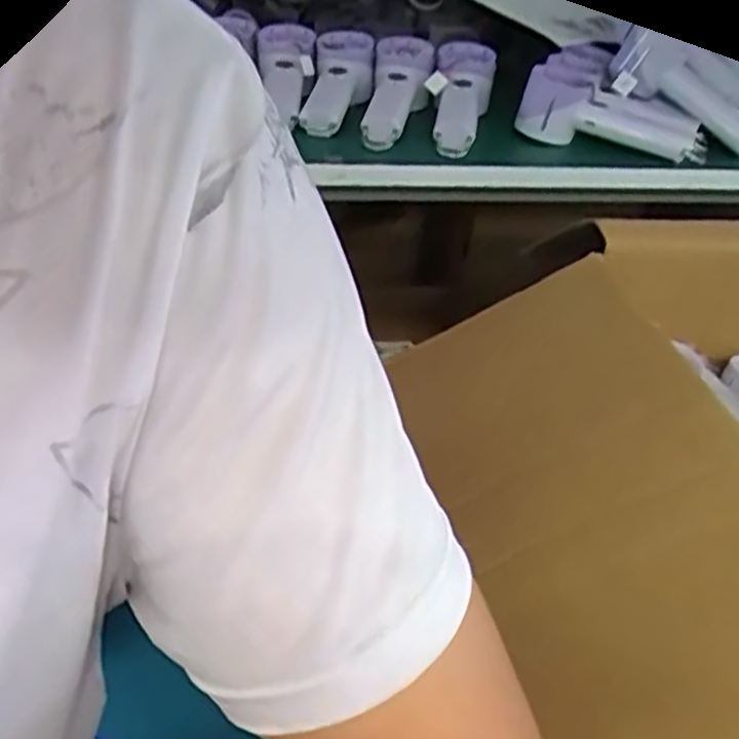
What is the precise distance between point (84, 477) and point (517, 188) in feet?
2.024

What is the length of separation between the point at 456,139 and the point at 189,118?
0.595 meters

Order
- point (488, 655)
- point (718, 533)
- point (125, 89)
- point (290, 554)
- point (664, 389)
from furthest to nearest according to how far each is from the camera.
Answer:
point (664, 389), point (718, 533), point (488, 655), point (290, 554), point (125, 89)

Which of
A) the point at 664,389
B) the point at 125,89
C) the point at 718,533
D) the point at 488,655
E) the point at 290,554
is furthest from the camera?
the point at 664,389

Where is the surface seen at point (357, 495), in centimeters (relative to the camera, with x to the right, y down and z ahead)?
(-0.4, 3.8, 22.8)

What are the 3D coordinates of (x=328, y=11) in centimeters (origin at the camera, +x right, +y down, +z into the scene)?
(-5.3, -46.4, 98.5)

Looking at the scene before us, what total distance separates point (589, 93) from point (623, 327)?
30.4 centimetres

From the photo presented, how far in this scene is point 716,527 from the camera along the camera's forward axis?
0.418m

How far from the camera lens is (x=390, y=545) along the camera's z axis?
0.235m

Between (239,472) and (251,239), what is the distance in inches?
2.57

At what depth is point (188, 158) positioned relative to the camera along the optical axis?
195 millimetres

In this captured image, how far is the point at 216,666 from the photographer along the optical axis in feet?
0.768

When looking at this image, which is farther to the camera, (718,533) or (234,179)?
(718,533)

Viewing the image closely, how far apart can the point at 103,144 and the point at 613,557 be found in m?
0.367

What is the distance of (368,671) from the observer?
0.228 metres

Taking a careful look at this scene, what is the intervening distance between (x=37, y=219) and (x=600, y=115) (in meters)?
0.670

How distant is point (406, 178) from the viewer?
77.8 cm

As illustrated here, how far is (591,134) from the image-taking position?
75.0 cm

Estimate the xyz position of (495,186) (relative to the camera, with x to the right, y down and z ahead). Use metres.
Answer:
(0.125, -0.182, 0.756)

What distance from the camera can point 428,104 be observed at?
80.8 centimetres

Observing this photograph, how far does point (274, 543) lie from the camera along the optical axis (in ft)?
0.716

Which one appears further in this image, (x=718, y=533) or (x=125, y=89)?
(x=718, y=533)

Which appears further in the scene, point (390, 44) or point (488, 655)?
point (390, 44)
